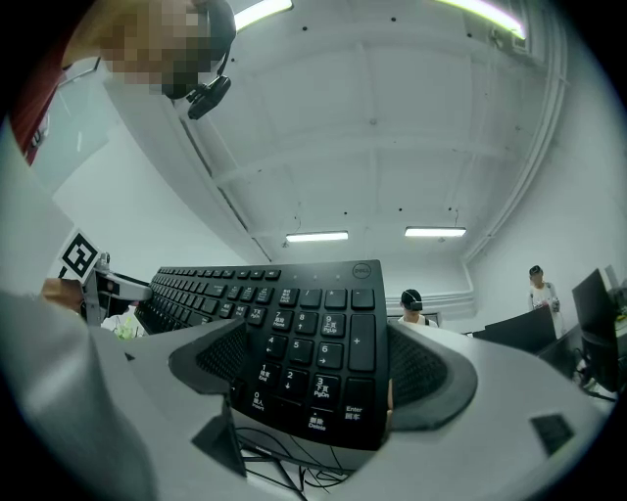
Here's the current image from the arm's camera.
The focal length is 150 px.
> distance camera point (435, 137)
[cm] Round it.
141 cm.
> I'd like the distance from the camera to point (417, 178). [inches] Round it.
81 in.
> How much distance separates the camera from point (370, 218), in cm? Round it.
288 cm.
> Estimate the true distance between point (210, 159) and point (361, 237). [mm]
3586 mm.
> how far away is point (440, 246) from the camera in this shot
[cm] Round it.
297 cm.
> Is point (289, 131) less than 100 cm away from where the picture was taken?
No.
